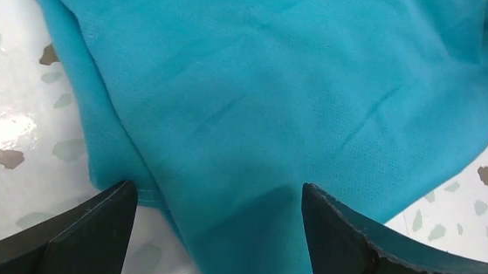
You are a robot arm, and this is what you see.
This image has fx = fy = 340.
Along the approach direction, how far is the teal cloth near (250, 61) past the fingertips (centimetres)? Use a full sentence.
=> For the fingertips to be even with the teal cloth near (250, 61), the arm must advance 5.3 cm.
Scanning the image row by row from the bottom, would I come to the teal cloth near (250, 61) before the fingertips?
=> No.
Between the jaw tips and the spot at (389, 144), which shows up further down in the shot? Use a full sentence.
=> The jaw tips are further down in the shot.
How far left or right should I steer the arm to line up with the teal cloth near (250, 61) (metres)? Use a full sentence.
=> The off-center distance of the teal cloth near (250, 61) from the gripper centerline is 0.015 m to the right.
